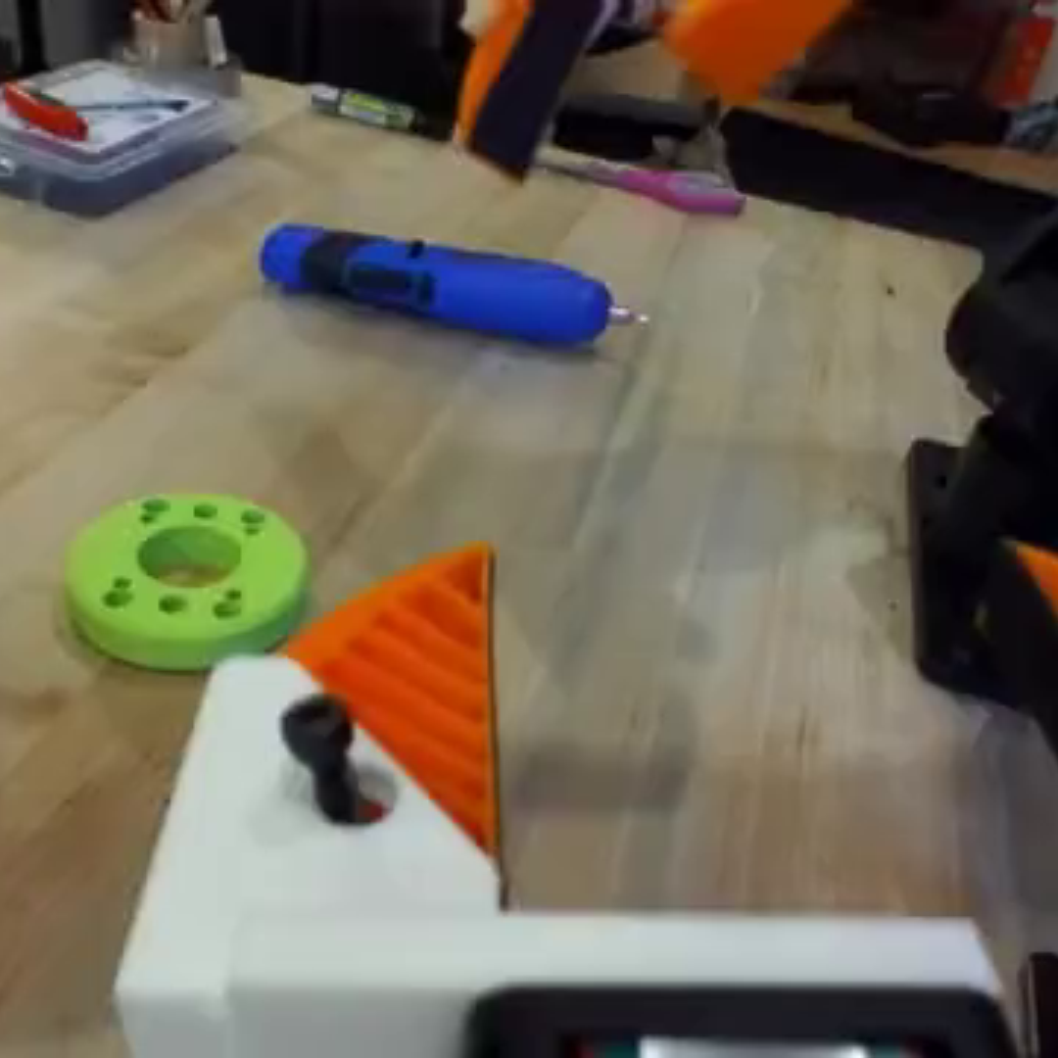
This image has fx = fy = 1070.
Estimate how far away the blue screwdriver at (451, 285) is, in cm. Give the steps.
Actual size ≈ 23.6 cm
Edges: (263, 251), (642, 320)
Apparent size = √((642 - 263)² + (320 - 251)²) = 385 px
Depth = focal length × actual size / apparent size = 1070 × 23.6 / 385 = 65.6 cm
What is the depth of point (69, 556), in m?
0.394
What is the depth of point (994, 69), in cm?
193.8
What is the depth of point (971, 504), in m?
0.471
